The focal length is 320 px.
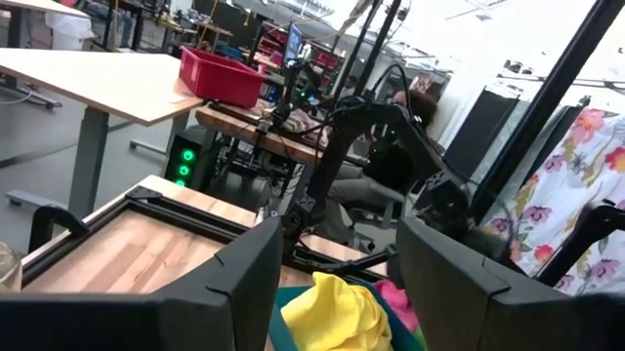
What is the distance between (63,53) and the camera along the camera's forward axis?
165.6cm

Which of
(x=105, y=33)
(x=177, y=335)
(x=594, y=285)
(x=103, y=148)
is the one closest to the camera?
(x=177, y=335)

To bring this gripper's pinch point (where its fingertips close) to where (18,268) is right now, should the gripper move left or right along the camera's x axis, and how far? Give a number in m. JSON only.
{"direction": "left", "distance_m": 0.283}

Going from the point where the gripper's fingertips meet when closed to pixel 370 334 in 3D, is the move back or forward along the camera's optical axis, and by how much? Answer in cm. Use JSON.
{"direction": "forward", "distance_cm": 40.3}

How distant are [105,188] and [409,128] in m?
2.26

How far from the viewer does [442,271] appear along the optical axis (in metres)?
0.07

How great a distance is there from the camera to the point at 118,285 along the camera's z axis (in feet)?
1.73

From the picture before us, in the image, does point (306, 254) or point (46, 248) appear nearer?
point (46, 248)

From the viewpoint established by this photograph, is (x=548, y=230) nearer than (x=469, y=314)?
No

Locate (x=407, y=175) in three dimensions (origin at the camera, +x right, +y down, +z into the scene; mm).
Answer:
(635, -23, 2162)

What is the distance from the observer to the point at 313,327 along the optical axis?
509 mm

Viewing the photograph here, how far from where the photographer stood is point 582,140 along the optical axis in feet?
7.62

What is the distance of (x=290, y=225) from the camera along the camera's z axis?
0.72 metres

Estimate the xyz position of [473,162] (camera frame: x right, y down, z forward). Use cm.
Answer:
(176.5, -17.9, 350.9)

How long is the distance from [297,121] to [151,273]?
1479 millimetres

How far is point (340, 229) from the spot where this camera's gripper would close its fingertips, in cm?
226.6

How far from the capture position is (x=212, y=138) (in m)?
2.13

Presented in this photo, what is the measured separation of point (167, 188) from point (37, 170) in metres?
1.98

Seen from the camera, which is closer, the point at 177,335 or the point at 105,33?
the point at 177,335

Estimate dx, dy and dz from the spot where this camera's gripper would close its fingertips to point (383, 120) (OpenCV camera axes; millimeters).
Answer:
(120, -130, 494)

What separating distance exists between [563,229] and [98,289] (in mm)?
2707

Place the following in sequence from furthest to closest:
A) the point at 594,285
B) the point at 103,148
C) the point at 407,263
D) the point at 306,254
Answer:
the point at 594,285, the point at 103,148, the point at 306,254, the point at 407,263

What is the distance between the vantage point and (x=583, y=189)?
85.74 inches

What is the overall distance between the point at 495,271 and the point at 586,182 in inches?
110.41

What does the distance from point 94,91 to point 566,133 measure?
316.6 cm

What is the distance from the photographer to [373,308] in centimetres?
54.8

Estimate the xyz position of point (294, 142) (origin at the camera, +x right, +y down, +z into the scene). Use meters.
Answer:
(-0.118, -0.206, 1.834)
